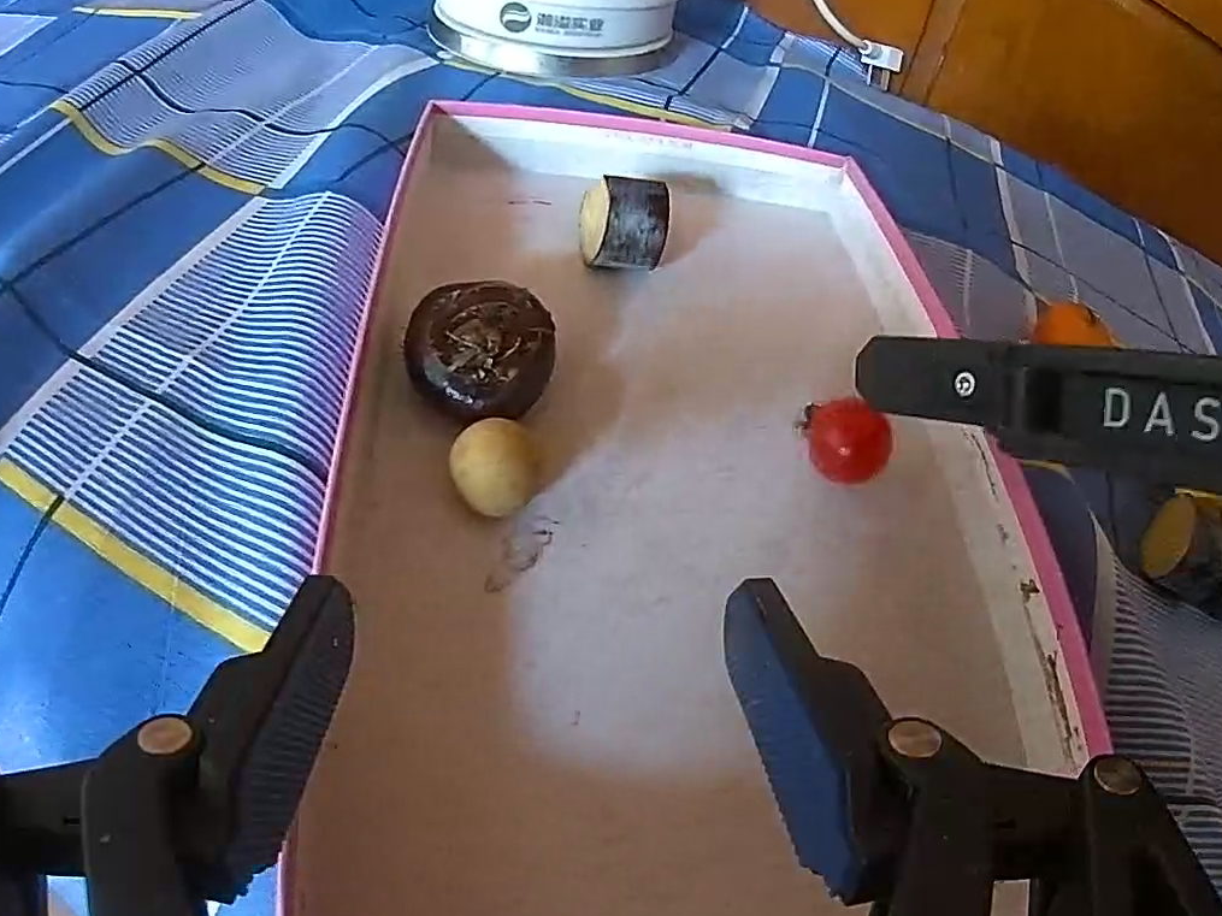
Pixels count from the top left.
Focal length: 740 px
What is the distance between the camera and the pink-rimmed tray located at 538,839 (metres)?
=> 0.137 m.
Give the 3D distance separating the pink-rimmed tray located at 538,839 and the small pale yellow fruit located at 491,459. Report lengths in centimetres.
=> 9.0 cm.
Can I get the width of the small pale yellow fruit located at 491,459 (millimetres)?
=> 22 mm.
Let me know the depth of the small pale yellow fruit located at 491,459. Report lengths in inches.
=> 7.1 in.
